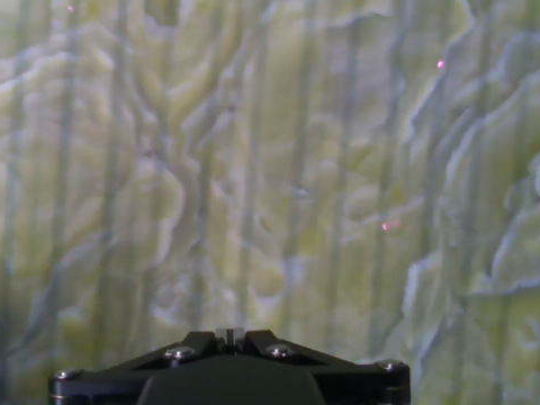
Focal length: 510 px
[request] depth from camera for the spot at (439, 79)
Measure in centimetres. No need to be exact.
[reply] 46cm
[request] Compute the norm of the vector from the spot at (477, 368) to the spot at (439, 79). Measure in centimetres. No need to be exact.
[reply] 26cm
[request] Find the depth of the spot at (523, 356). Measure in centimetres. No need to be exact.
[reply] 48cm
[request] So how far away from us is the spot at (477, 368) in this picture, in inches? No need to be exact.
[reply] 19in
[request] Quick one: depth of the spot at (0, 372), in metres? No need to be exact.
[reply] 0.42m
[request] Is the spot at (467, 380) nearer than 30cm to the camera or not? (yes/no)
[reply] no
